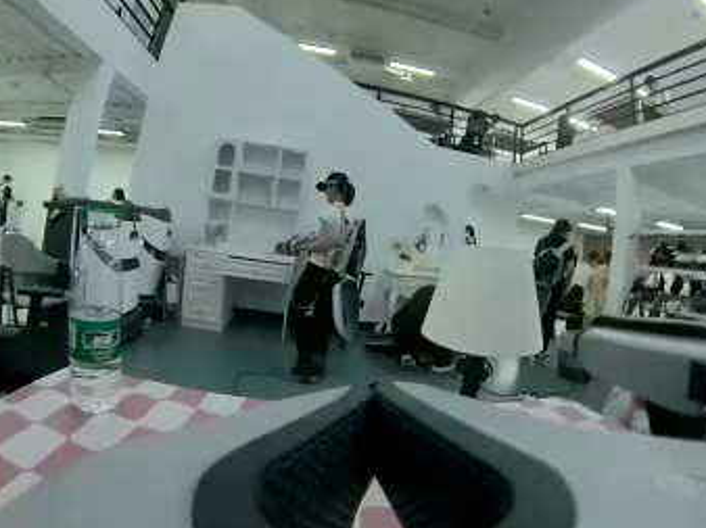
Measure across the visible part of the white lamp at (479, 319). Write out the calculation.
True span ≈ 19.6 cm
Edge pixels: (422, 326), (538, 312)
Span in pixels = sqrt((538 - 422)^2 + (326 - 312)^2) = 117 px
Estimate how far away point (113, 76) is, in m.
2.447
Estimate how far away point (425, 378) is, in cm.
243.5
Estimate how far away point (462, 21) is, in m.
5.998
